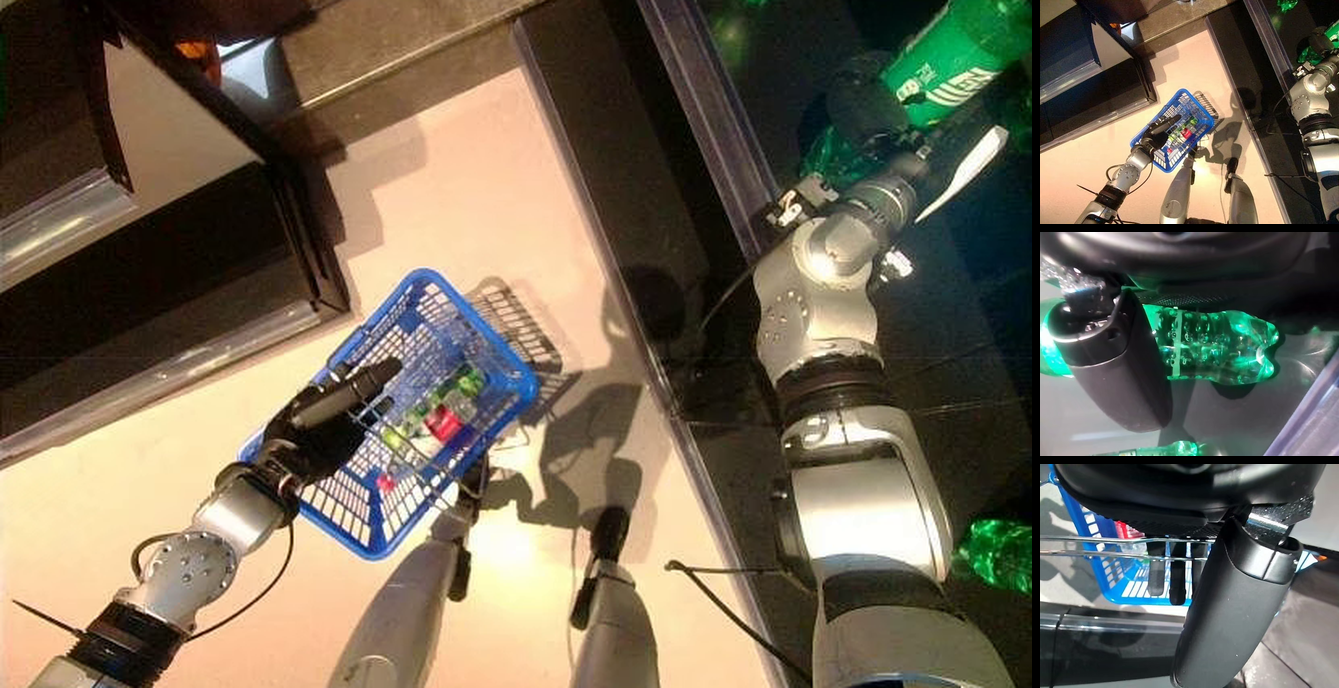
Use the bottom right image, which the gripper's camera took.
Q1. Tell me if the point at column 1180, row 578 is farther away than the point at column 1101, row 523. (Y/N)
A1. N

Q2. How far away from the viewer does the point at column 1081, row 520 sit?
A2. 10 inches

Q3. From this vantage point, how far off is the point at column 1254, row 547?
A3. 2 inches

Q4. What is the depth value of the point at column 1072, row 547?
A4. 19 inches

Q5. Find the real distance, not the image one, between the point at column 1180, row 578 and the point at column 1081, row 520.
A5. 8 inches

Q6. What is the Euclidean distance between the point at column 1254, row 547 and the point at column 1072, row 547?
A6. 24 inches

